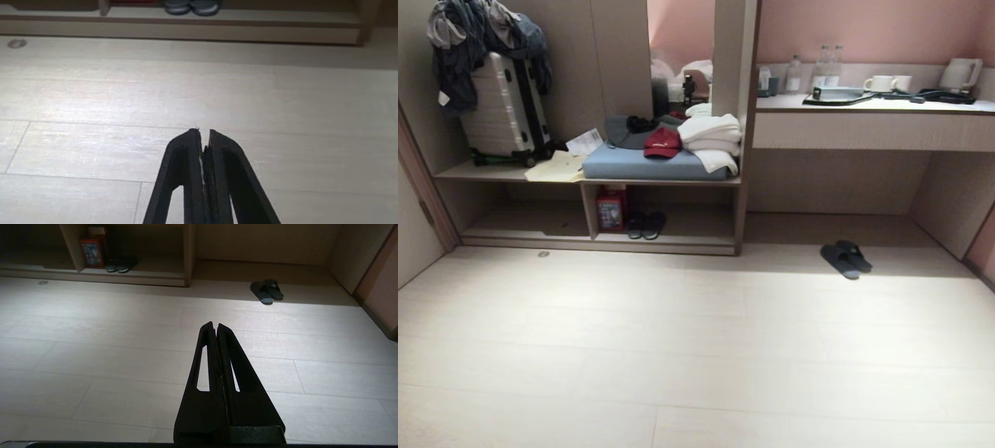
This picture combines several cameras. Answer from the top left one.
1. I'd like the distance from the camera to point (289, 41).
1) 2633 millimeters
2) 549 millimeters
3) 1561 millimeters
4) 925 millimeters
3) 1561 millimeters
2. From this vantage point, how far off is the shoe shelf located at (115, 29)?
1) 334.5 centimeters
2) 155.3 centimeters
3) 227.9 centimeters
2) 155.3 centimeters
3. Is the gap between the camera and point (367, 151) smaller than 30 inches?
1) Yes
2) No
2) No
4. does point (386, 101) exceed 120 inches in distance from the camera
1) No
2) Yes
1) No
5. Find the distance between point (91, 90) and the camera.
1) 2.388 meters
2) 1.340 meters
2) 1.340 meters
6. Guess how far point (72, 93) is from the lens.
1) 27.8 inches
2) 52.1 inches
2) 52.1 inches
